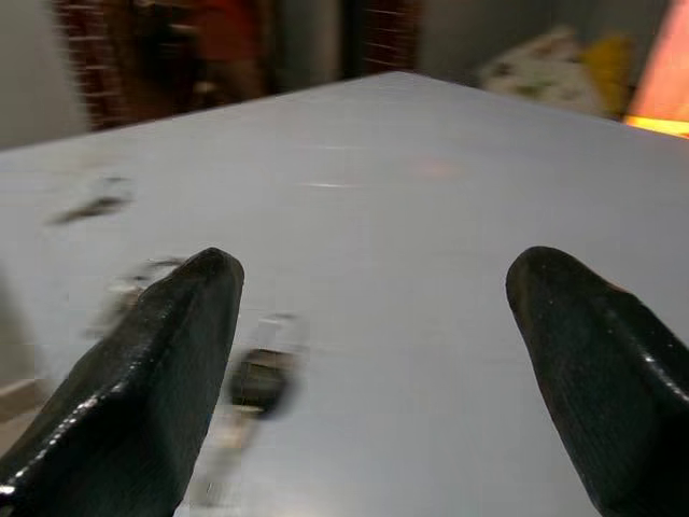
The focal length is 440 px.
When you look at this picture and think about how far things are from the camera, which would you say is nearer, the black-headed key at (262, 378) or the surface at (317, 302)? black-headed key at (262, 378)
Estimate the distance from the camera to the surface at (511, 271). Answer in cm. 10.3
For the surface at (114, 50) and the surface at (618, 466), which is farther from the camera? surface at (114, 50)
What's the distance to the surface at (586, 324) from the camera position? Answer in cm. 7.3
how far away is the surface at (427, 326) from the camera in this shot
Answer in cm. 26.3
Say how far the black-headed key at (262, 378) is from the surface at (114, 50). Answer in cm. 92.0
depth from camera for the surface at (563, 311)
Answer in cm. 7.9
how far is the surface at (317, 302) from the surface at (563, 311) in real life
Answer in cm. 21.0
